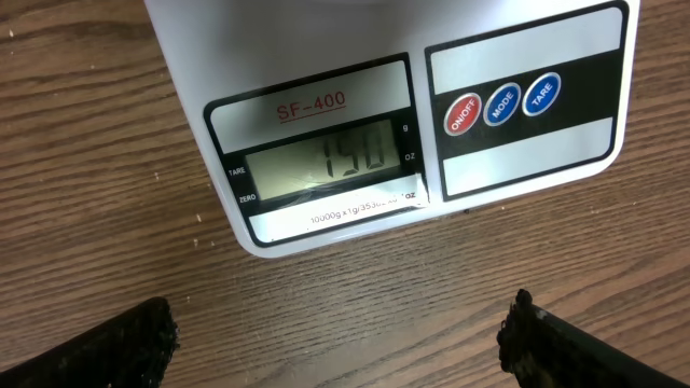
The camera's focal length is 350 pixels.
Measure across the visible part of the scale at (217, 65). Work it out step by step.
Physical span ≈ 15.5 cm
Edges: (191, 128), (624, 128)
Span in pixels = 624 - 191 = 433 px
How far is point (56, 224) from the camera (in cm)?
13.8
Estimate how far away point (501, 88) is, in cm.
11.9
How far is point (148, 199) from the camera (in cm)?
13.9
